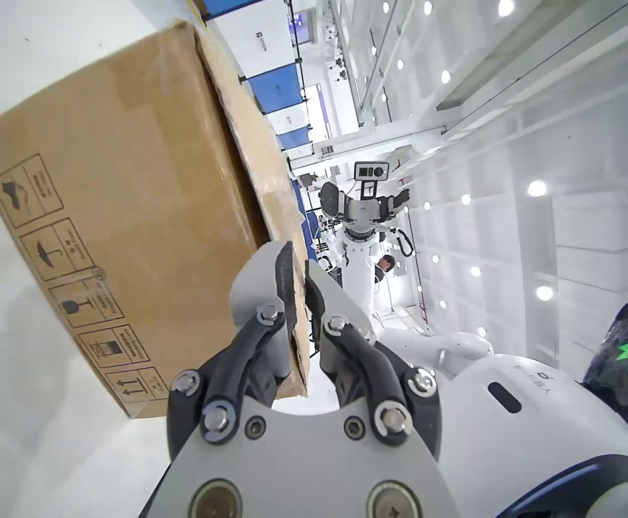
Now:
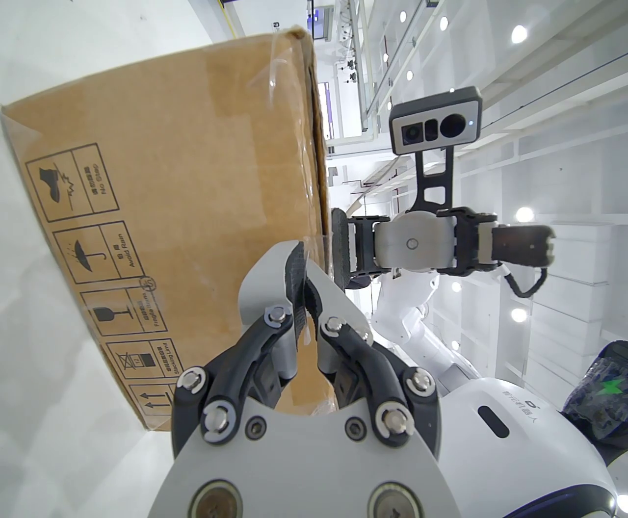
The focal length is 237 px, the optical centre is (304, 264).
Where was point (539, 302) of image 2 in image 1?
[564, 278]
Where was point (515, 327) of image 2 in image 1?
[542, 306]
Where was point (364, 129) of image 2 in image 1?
[360, 124]
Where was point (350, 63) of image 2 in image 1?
[338, 61]
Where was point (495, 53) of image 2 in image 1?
[483, 28]
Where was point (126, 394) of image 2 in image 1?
[104, 383]
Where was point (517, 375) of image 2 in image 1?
[550, 355]
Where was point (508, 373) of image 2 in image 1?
[540, 354]
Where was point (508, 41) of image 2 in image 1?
[496, 15]
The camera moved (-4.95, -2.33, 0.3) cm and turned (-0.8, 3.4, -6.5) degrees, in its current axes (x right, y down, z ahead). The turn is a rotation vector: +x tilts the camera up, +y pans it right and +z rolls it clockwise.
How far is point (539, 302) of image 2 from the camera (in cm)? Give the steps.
Same point in image 1: (564, 278)
Lens distortion: too large to triangulate
Depth ≈ 479.7 cm
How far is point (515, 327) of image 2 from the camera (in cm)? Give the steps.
Same point in image 1: (542, 306)
Lens distortion: too large to triangulate
Depth ≈ 544.6 cm
